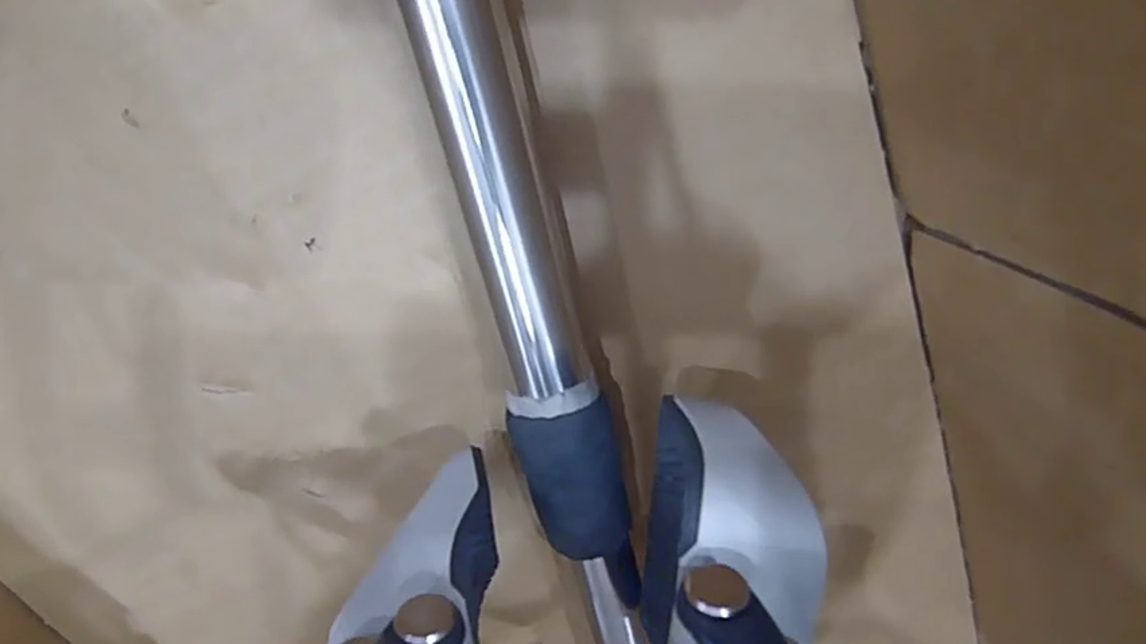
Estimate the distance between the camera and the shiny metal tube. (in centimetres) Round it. 10 cm
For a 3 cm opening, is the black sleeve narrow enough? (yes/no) yes
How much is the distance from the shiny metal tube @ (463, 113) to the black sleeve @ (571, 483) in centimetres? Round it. 7 cm
